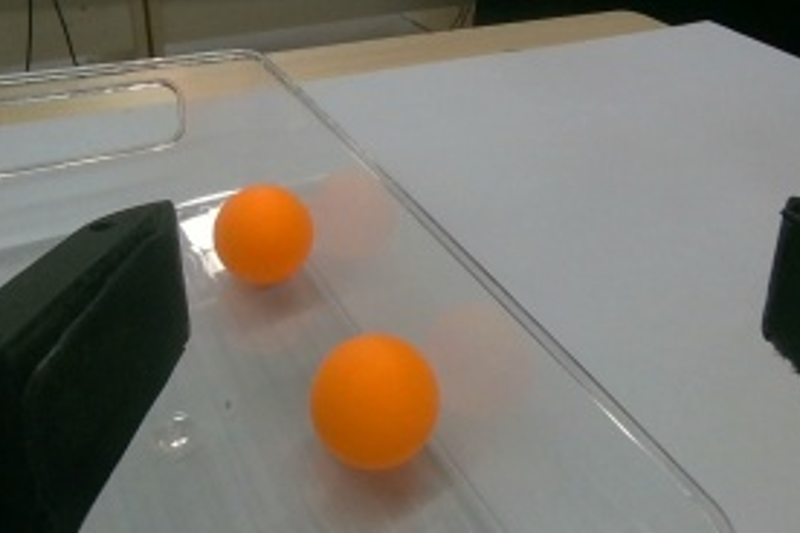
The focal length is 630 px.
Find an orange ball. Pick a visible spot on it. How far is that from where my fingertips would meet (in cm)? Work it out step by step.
Where the fingertips would meet: pixel (465, 226), depth: about 11.4 cm
Orange ball: pixel (375, 380), depth: about 18.9 cm
Forward = object depth - fingertip depth = 18.9 - 11.4 = 7.5 cm
Right of the fingertips: about -2.1 cm
Down from the fingertips: about 5.2 cm
Distance = sqrt(forward^2 + right^2 + down^2) = sqrt(7.5^2 + (-2.1)^2 + 5.2^2) = 9.4 cm
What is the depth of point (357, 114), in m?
0.41
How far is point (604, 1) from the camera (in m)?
1.42
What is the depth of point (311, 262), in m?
0.29
